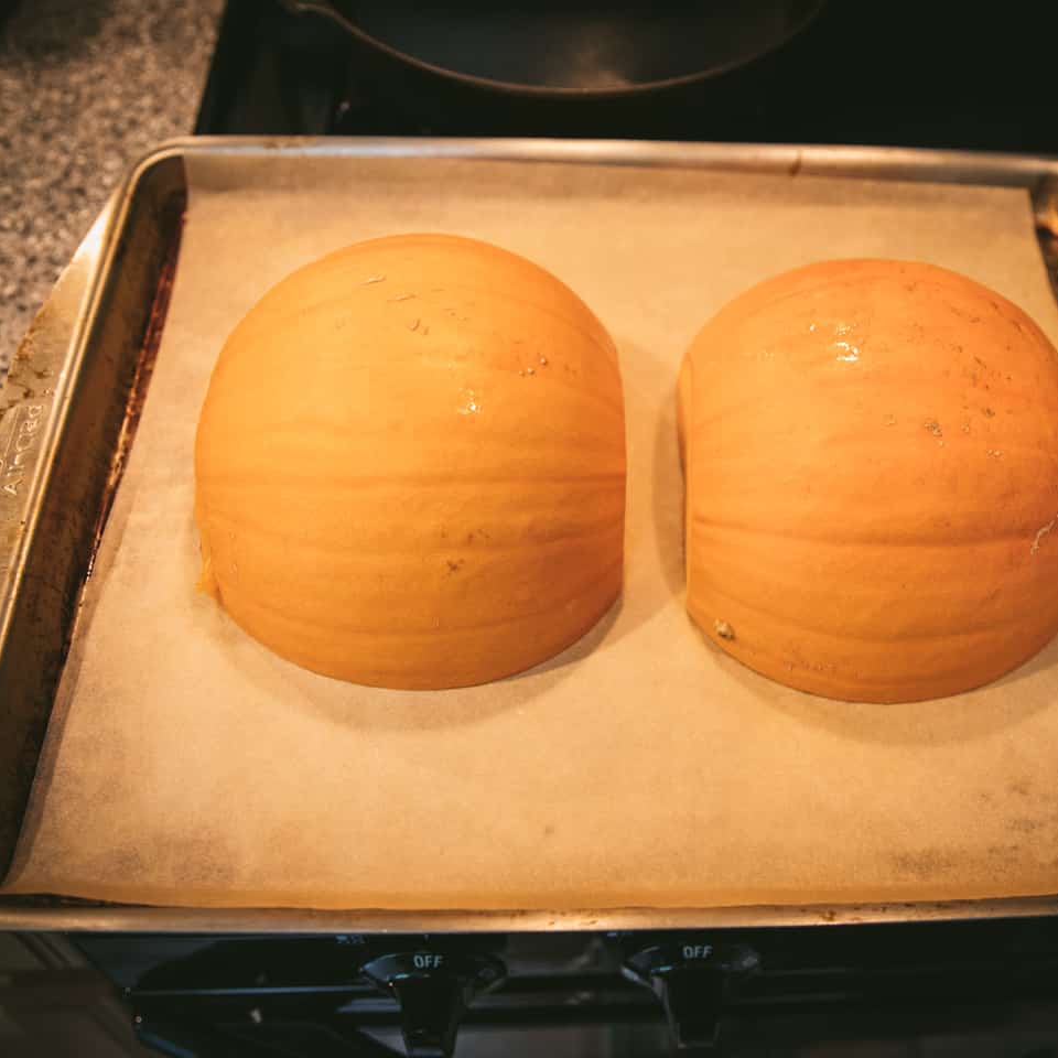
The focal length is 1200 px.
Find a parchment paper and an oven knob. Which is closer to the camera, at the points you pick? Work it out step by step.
Parchment paper: pixel (644, 679), depth: about 46.0 cm
Oven knob: pixel (692, 984), depth: about 39.7 cm
Comparison: 39.7 < 46.0
Answer: oven knob
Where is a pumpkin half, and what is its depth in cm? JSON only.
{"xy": [413, 465], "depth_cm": 40.0}
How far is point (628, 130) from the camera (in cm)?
55.7
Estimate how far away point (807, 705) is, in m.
0.46
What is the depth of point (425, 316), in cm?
41.6
